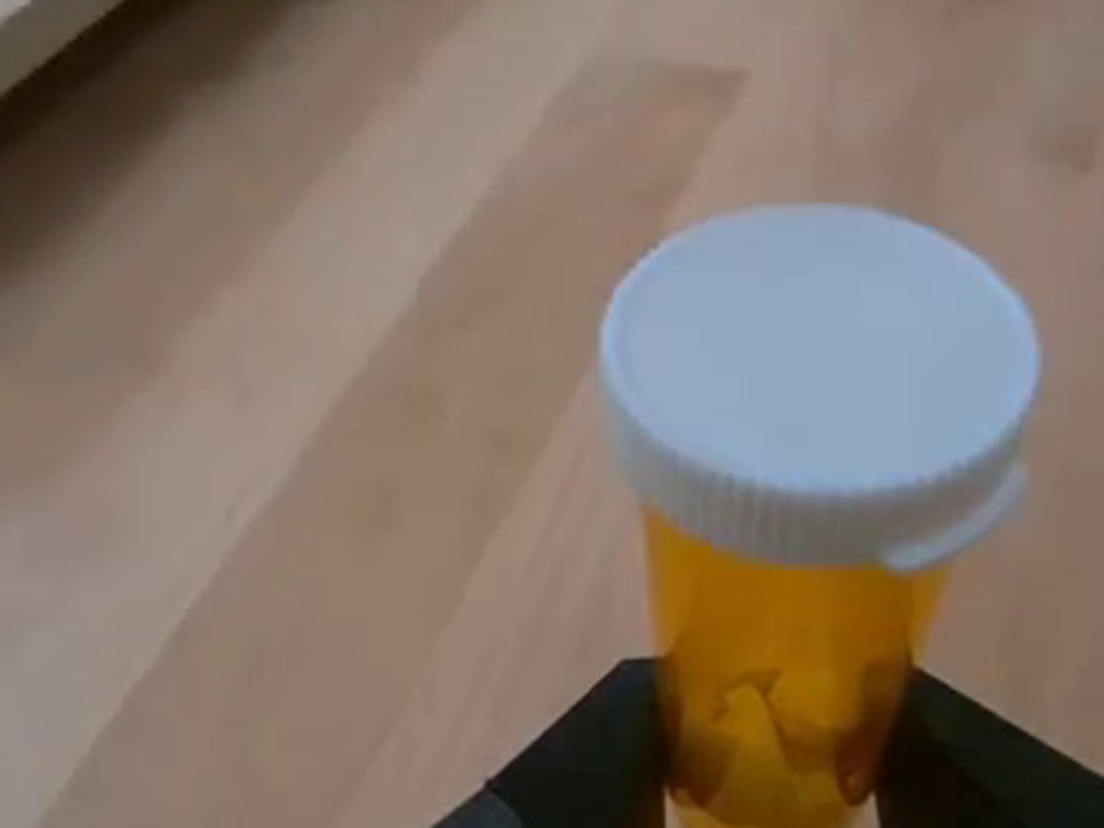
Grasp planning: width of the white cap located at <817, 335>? 24 millimetres.
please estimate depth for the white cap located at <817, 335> 58 millimetres.
